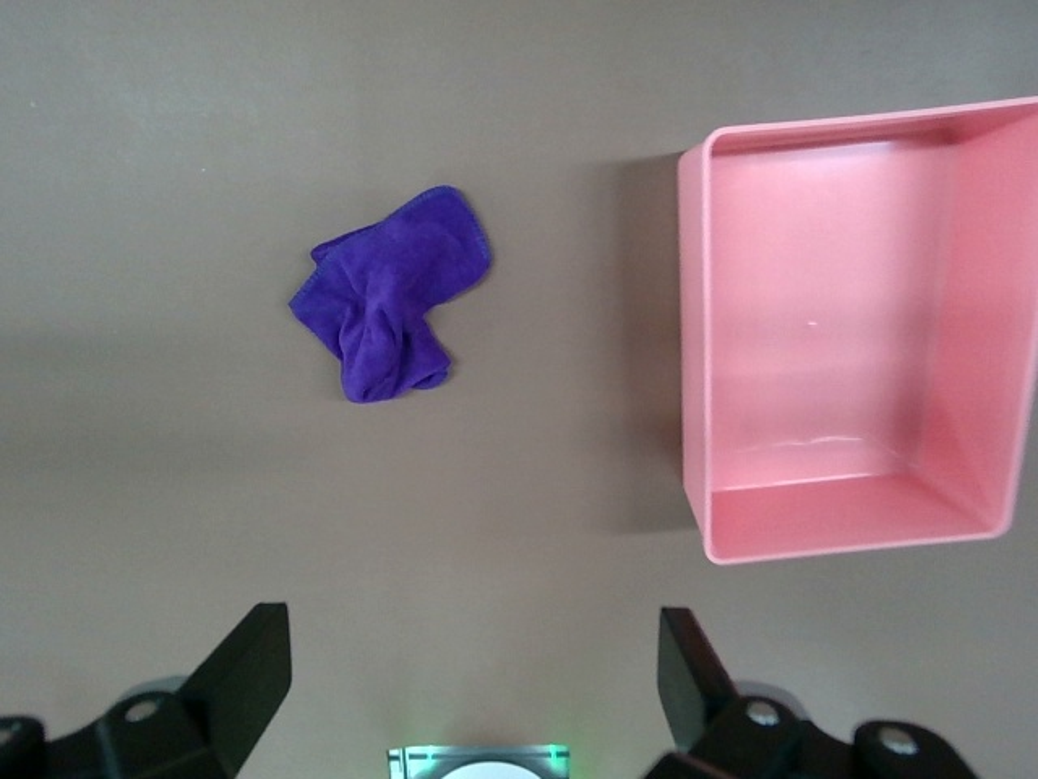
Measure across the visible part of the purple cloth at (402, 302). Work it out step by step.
Actual size ≈ 15.5 cm
Edges: (324, 343), (491, 258)
Apparent size = √((491 − 324)² + (343 − 258)²) = 187 px
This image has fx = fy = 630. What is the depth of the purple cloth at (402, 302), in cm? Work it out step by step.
Distance = focal length × actual size ÷ apparent size = 630 × 15.5 ÷ 187 = 52.2 cm
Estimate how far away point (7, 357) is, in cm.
52.8
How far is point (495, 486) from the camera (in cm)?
57.7
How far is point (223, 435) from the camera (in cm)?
55.6
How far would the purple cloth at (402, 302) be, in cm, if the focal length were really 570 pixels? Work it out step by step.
Distance = focal length × actual size ÷ apparent size = 570 × 15.5 ÷ 187 = 47.2 cm
